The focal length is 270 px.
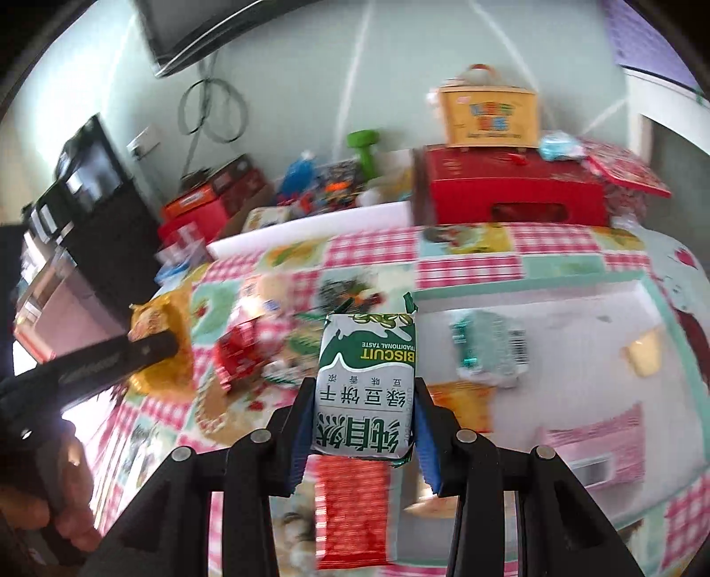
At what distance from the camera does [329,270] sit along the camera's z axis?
35.6cm

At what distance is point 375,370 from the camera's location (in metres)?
0.107

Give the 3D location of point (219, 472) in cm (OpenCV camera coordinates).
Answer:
(-4.1, 4.6, 6.2)

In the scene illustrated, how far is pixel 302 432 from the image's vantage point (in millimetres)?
86

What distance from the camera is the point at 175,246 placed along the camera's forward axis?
536 mm

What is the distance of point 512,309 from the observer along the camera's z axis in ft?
0.805

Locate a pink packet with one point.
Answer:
(599, 440)

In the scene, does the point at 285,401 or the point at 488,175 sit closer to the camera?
the point at 285,401

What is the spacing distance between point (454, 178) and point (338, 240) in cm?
21.5

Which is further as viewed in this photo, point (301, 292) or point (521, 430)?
point (301, 292)

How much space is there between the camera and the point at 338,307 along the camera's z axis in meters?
0.316

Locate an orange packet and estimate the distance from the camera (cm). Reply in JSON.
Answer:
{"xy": [462, 400], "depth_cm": 17.3}

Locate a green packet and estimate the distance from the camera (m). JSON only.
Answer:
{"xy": [488, 351], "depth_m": 0.189}

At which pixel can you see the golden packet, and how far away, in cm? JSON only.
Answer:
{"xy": [162, 317], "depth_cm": 16.5}

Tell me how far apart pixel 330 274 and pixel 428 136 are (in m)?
0.462

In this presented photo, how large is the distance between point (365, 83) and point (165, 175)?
73.6 centimetres

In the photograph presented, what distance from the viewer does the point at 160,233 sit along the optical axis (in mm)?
645

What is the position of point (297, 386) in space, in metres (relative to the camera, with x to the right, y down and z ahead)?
(-0.055, 0.066, 0.232)

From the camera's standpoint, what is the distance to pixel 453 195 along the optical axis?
0.392 metres

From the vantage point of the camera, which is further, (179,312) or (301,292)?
(301,292)

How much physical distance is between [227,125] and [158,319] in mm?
695
